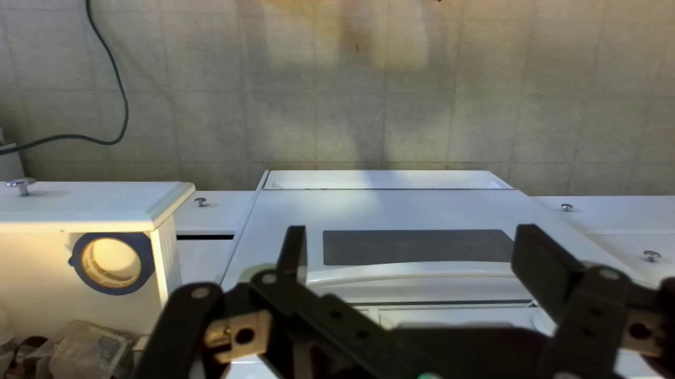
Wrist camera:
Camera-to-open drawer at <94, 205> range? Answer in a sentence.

The open drawer at <94, 205> has a depth from the camera of 0.46 m.

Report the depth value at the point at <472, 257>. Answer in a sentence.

Looking through the camera, the point at <472, 257> is about 0.72 m away.

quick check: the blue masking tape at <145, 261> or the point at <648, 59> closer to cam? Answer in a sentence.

Comparing how far the blue masking tape at <145, 261> and the point at <648, 59> are from the camera, the nearer is the blue masking tape at <145, 261>.

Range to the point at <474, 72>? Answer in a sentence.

The depth of the point at <474, 72> is 1.25 m.

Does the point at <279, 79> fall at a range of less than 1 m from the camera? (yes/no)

no

